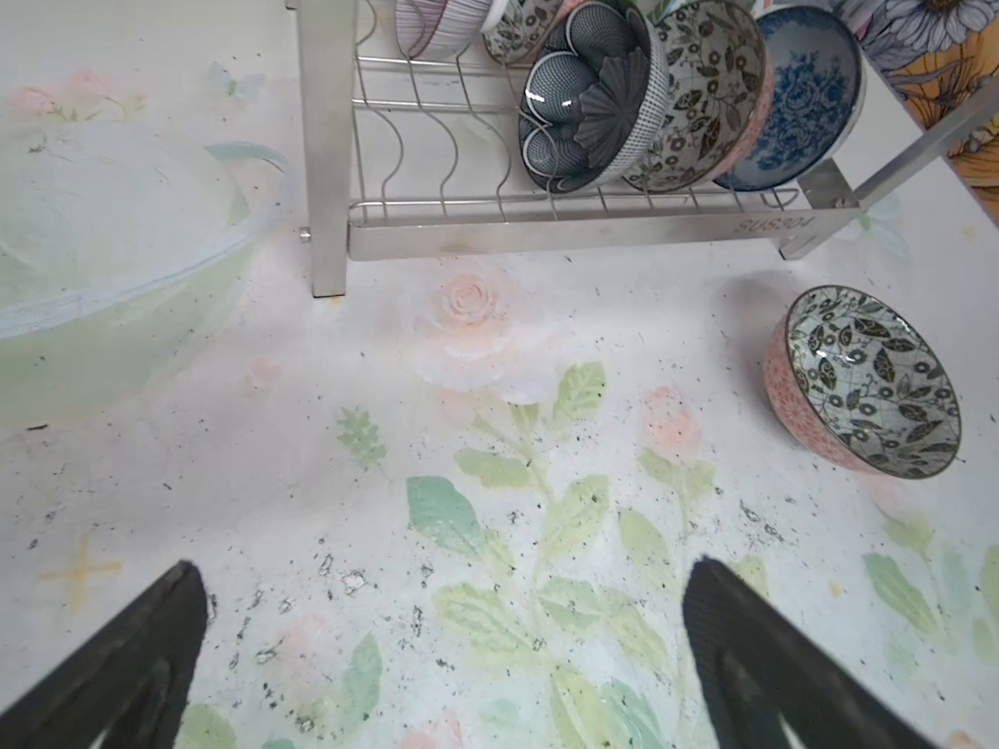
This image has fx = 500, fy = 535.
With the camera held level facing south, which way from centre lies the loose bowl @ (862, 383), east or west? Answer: West.
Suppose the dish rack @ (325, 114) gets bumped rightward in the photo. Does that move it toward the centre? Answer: Yes.
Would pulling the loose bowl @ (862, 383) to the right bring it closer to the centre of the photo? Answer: No.
